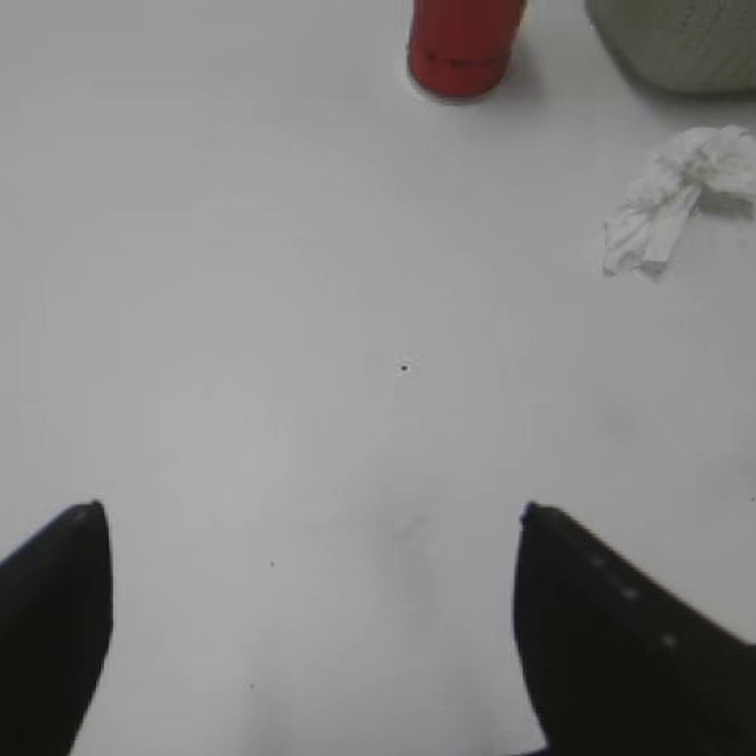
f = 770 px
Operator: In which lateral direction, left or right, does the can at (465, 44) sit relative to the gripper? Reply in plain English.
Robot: The side of the gripper that the can at (465, 44) is on is the right.
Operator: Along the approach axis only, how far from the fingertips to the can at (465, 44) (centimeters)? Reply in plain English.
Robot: In the pointing direction, the distance still to close between the jaws and the can at (465, 44) is 33.0 cm.
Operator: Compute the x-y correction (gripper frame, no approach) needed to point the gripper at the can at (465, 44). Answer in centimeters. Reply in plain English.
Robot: The sideways and vertical offset from the gripper's axis to the can at (465, 44) is 8.4 cm right and 7.6 cm up.
